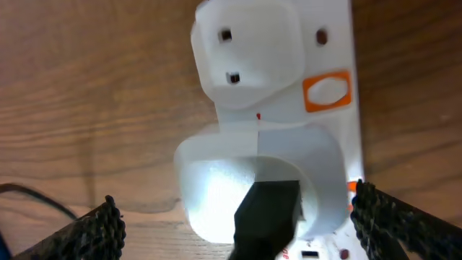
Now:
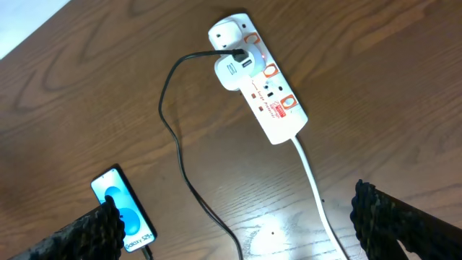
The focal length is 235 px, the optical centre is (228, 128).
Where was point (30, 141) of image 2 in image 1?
out of view
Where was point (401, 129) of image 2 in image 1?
out of view
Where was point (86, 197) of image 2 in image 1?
out of view
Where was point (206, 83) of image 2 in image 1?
[165, 129]
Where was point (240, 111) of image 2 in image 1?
hidden
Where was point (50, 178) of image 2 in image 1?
out of view
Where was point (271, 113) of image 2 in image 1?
out of view
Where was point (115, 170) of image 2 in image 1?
out of view
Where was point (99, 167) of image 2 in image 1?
out of view
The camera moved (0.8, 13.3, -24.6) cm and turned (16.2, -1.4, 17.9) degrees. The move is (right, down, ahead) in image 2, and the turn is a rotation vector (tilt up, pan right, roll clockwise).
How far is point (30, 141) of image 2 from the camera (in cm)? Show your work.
Same point in image 1: out of view, so can't triangulate
Estimated depth ≈ 49.3 cm
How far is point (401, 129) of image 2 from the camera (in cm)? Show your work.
Same point in image 1: out of view, so can't triangulate
Estimated depth ≈ 33.6 cm
